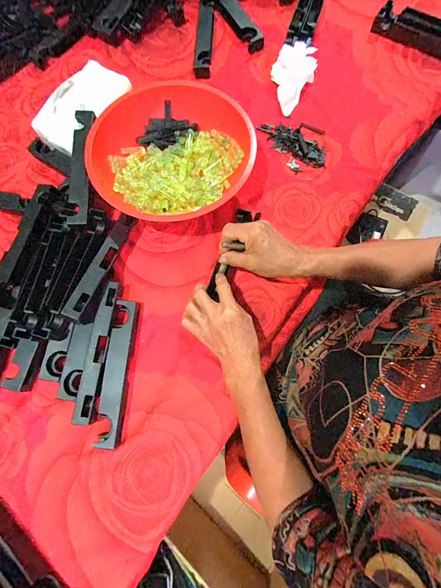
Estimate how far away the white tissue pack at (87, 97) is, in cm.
47.1
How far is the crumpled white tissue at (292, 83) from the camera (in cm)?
50.5
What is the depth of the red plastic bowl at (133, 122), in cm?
45.3
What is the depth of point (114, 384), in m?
0.381
